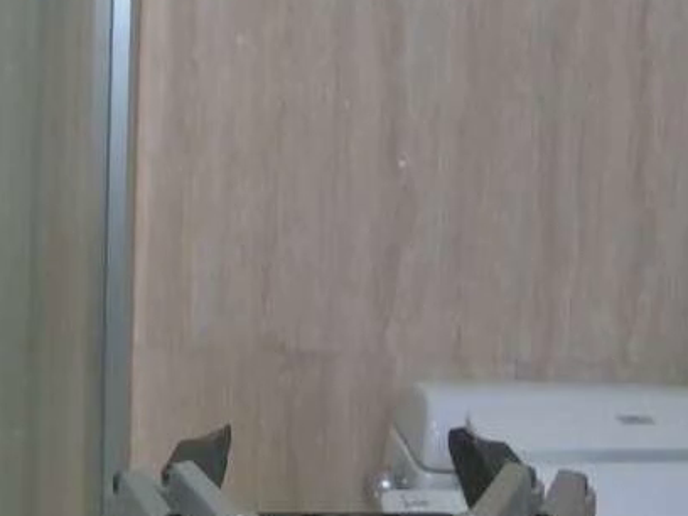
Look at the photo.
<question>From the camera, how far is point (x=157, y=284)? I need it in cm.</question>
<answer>About 76.8 cm from the camera.</answer>
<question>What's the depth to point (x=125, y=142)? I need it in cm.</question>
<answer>It's 71.7 cm away.</answer>
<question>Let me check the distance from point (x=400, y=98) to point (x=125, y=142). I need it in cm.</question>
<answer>About 39.0 cm, straight-line.</answer>
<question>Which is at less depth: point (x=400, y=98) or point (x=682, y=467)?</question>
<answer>Point (x=682, y=467) is closest.</answer>
